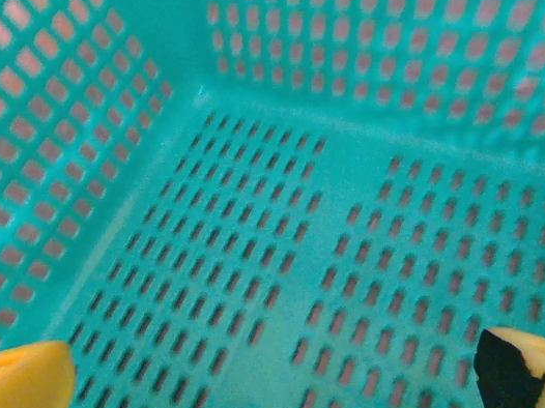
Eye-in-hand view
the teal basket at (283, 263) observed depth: 19 cm.
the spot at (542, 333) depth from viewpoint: 16 cm.
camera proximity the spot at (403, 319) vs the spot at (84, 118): The spot at (403, 319).
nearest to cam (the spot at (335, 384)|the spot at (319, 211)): The spot at (335, 384).
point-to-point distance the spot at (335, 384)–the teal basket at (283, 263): 6 cm.
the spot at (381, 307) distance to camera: 17 cm.
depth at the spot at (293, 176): 21 cm.
